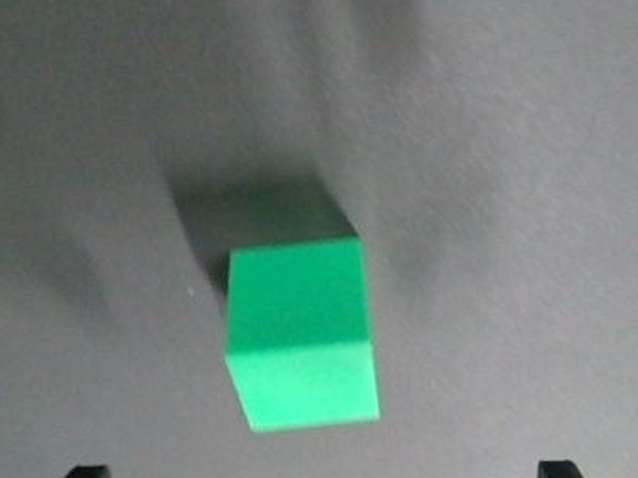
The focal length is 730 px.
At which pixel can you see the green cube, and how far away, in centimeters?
[303,336], 17.6 centimeters

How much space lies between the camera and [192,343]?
0.225 meters

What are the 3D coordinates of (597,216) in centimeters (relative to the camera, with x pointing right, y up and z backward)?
(7.6, 0.6, -19.2)

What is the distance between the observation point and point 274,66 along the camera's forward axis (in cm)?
15.6

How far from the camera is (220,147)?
0.172 meters

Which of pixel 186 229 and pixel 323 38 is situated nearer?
pixel 323 38

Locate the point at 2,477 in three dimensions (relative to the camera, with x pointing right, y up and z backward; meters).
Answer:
(-0.117, -0.088, -0.278)

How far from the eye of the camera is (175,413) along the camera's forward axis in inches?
9.94

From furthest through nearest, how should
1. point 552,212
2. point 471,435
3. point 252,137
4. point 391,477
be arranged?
point 391,477
point 471,435
point 552,212
point 252,137

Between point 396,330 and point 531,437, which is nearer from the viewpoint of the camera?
point 396,330

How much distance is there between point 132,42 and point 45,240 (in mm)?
65

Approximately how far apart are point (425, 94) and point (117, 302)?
0.107 metres

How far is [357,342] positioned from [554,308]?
0.259ft

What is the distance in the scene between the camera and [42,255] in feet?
0.640

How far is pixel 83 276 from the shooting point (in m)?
0.202

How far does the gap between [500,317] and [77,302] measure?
0.125 meters

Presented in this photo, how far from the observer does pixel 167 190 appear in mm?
181

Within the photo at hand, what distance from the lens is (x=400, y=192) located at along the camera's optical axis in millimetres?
184
